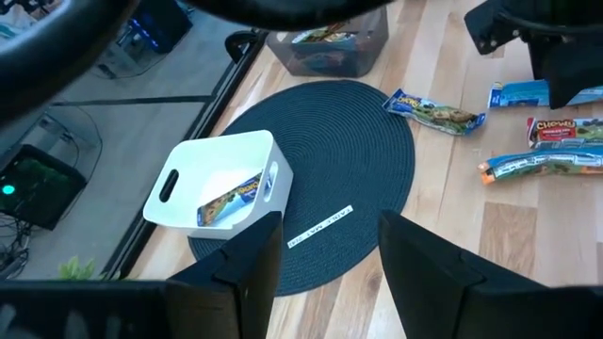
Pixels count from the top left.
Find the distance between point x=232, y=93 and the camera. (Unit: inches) Point x=232, y=93 sits about 26.1in away.
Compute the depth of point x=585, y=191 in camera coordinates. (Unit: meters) Point x=585, y=191 sits about 0.300m away.
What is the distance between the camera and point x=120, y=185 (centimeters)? Around 220.1cm.
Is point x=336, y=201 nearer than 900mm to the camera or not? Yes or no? yes
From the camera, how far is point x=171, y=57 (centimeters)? 306.3cm.
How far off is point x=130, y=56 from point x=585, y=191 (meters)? About 3.732m.
